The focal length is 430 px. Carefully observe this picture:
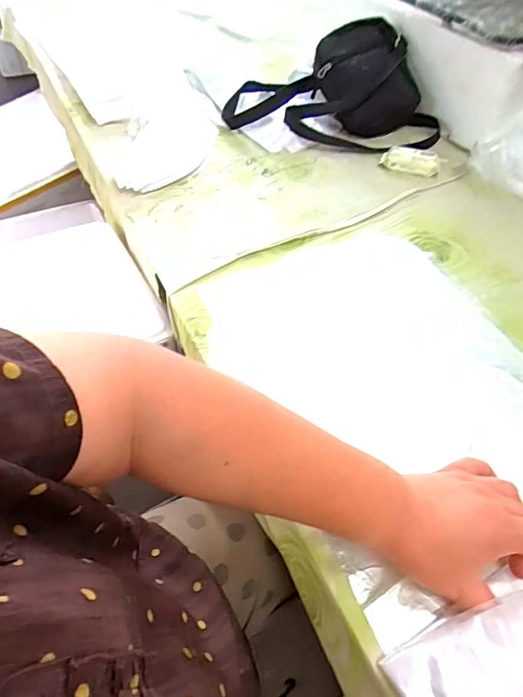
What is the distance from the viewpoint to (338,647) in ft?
1.154

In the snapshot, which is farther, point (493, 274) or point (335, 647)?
point (493, 274)

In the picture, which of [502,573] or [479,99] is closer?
[502,573]

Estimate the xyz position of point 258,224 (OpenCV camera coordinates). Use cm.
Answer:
(-0.4, -17.5, 60.7)

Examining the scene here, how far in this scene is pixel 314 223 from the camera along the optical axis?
2.039 ft

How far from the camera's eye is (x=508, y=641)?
0.290 metres

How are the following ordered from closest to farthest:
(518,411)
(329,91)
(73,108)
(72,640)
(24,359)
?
(72,640) → (24,359) → (518,411) → (329,91) → (73,108)

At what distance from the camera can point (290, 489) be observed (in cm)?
28.6

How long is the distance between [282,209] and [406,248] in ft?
0.619

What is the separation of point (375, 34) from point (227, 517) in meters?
0.801

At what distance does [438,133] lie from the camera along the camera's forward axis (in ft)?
2.462

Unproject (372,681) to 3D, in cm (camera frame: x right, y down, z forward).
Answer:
(8.0, 24.0, 30.9)

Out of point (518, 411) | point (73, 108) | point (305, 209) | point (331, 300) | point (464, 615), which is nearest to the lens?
point (464, 615)

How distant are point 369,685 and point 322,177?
647mm

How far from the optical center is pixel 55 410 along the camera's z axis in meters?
0.213

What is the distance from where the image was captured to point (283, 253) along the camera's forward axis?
22.65 inches

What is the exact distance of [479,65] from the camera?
639 millimetres

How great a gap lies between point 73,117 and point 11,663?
0.931 metres

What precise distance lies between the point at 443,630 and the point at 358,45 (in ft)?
2.716

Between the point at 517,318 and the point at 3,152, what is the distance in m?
1.508

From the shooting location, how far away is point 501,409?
0.441 metres

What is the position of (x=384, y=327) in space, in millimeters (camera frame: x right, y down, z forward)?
(147, -25, 512)

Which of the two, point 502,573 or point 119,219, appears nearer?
point 502,573
